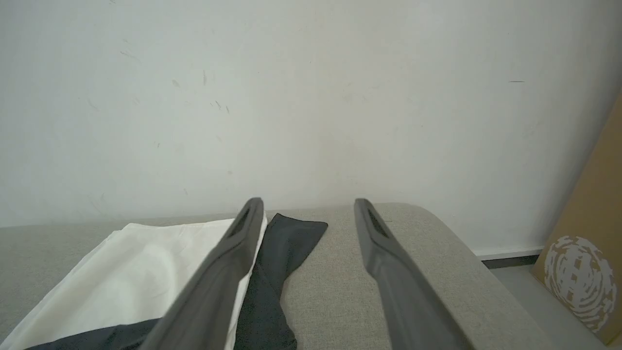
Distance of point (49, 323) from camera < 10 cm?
No

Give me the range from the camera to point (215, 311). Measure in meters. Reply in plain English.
Point (215, 311) lies at roughly 0.066 m from the camera.

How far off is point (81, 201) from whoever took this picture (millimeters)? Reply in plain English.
Relative to the camera, point (81, 201) sits at a depth of 621 mm.

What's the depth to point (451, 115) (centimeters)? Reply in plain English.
Looking through the camera, point (451, 115) is about 52.7 cm away.

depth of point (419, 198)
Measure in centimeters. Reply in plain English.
The camera sees point (419, 198) at a depth of 63.0 cm.

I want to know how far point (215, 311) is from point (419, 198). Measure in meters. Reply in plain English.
The distance from point (215, 311) to point (419, 198) is 0.649 m.

